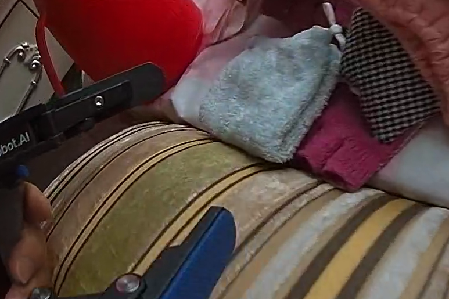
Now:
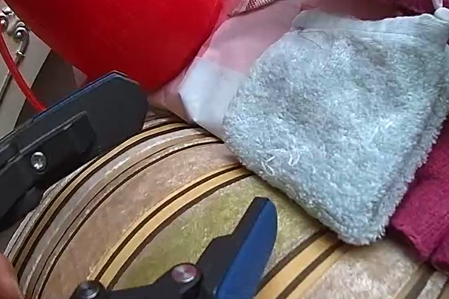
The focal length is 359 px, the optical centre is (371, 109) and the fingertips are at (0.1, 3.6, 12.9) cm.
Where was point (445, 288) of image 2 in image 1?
[328, 188]
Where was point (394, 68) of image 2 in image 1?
[297, 58]
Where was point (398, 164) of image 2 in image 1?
[297, 110]
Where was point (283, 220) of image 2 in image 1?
[232, 158]
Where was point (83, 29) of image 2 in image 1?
[103, 49]
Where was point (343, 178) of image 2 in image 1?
[265, 121]
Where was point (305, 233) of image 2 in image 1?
[245, 164]
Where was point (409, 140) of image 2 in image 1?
[304, 97]
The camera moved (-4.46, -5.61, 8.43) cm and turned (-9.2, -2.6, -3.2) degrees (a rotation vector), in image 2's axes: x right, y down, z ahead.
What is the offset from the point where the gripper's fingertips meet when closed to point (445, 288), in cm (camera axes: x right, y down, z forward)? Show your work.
Match in image 1: (328, 188)
Lens distortion: too large to triangulate
Estimated depth ≈ 12.1 cm
Right of the camera ≈ 2.8 cm
Down from the camera ≈ 6.8 cm
Offset = (right, down, depth) - fingertips = (2.8, 6.8, 12.1) - (0.1, 3.6, 12.9) = (2.7, 3.2, -0.8) cm
Would the fingertips close on that exact spot? no
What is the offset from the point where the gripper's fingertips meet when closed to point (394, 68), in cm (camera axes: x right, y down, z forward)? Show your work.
Match in image 1: (297, 58)
Lens distortion: small
With the camera's turn undone = (297, 58) rotated by (9.2, 2.6, 3.2) degrees = (316, -6)
Shift in x = 316 - 394 = -78 px
Pixels from centre = 316 - 371 = -55 px
Depth = (focal length · move right - pixels from centre · move ahead) / shift = (359 · (-4.46) - (-55) · 8.43) / (-78) = (-1601.14 - (-463.65)) / (-78) = -1137.49 / (-78) = 14.6 cm
Right of the camera = (x - centre x) · depth / focal length = (394 - 371) · 14.6 / 359 = 0.9 cm
Down from the camera = (y - centre y) · depth / focal length = (68 - 109) · 14.6 / 359 = -1.7 cm
Offset = (right, down, depth) - fingertips = (0.9, -1.7, 14.6) - (0.1, 3.6, 12.9) = (0.8, -5.3, 1.7) cm
Would the fingertips close on that exact spot? no
